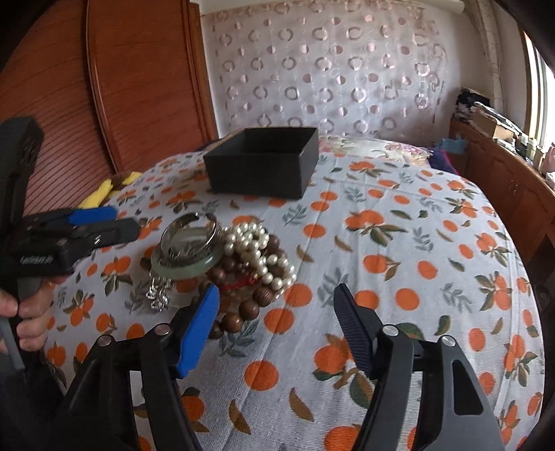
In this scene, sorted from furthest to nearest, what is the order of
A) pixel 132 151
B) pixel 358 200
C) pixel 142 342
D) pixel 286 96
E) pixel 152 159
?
pixel 286 96 → pixel 152 159 → pixel 132 151 → pixel 358 200 → pixel 142 342

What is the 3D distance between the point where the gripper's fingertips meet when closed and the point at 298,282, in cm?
3.9

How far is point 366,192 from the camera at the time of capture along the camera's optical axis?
0.819 feet

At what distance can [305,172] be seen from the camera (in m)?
0.246

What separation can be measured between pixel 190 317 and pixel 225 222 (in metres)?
0.161

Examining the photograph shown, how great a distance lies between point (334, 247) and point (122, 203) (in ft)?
1.190

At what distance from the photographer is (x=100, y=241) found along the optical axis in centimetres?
10.8

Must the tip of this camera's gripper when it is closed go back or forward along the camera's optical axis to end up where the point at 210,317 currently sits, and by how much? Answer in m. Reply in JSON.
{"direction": "back", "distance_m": 0.034}

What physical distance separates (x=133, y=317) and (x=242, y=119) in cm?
234.3

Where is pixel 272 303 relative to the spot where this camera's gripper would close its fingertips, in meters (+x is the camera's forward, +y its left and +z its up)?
(0.024, 0.004, -0.015)

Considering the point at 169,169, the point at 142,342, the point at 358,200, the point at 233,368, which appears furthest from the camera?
the point at 169,169

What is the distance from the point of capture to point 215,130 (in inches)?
86.32

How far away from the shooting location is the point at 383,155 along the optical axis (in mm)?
1000

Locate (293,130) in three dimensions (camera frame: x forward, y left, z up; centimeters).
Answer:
(30.7, -2.7, 16.2)

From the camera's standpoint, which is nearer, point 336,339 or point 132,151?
point 336,339

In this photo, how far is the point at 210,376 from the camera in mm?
112

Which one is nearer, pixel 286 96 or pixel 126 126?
pixel 126 126

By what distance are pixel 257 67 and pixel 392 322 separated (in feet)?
7.528

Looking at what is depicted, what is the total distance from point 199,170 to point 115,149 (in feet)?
2.312

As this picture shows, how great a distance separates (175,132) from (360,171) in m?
1.135

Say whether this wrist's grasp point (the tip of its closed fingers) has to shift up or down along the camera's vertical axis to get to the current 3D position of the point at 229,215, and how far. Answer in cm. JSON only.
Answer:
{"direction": "up", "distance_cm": 5.7}

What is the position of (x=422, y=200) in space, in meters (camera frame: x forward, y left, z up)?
(0.228, -0.190, 0.043)

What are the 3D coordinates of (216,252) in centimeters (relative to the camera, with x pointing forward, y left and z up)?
(16.8, 4.8, -1.5)

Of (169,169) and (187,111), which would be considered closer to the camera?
(169,169)

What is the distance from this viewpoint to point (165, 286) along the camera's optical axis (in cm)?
16.6

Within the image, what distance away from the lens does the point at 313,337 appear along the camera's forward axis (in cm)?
12.9

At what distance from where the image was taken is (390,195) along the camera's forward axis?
0.793 ft
